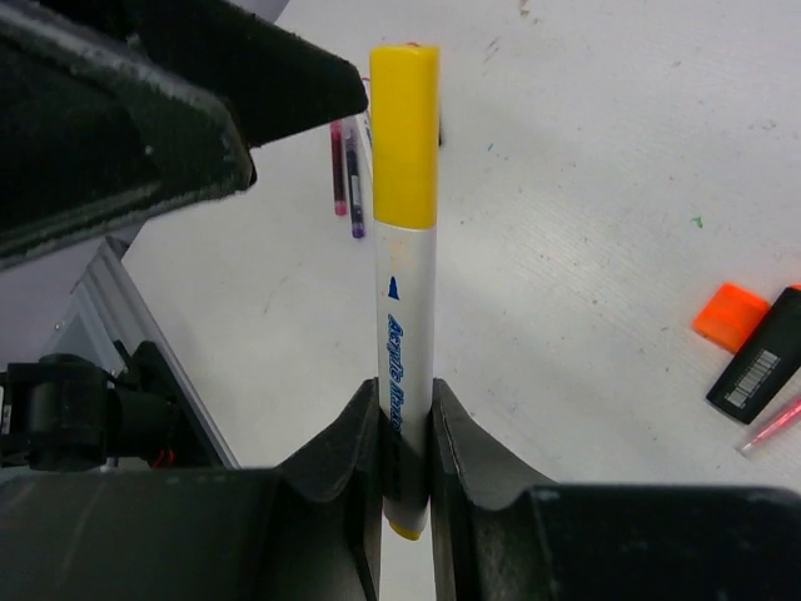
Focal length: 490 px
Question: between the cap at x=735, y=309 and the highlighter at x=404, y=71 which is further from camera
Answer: cap

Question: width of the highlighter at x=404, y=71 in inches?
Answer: 0.4

